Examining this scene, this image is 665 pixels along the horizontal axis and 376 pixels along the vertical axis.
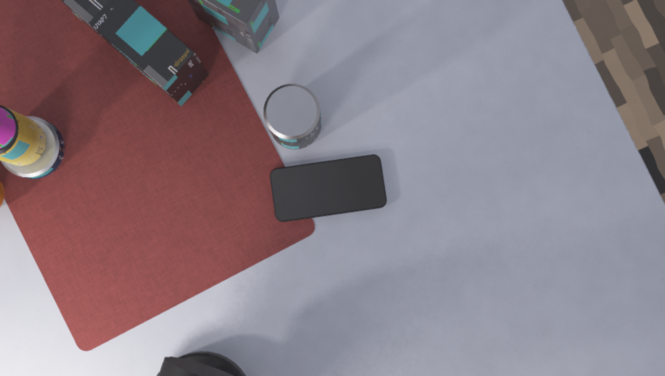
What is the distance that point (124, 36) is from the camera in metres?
1.22

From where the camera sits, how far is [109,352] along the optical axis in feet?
4.35

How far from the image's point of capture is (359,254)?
1335 mm

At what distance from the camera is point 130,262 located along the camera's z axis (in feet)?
4.38

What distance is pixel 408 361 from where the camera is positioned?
132.2cm

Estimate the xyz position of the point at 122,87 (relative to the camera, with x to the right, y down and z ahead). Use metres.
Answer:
(-0.298, -0.143, 1.357)

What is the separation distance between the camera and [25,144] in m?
1.23

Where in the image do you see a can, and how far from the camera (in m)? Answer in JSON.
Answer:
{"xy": [292, 116], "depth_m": 1.241}

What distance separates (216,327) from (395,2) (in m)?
0.52

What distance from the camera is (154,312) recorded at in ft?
4.36

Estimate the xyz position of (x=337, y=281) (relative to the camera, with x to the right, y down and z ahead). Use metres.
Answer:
(0.007, 0.131, 1.332)

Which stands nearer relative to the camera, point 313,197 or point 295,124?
point 295,124

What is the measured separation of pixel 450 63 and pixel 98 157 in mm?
516

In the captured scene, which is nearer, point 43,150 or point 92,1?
point 92,1

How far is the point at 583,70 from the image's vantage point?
135.4 centimetres

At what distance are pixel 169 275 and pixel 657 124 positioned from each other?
4.069 ft

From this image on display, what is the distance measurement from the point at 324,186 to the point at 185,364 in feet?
1.02
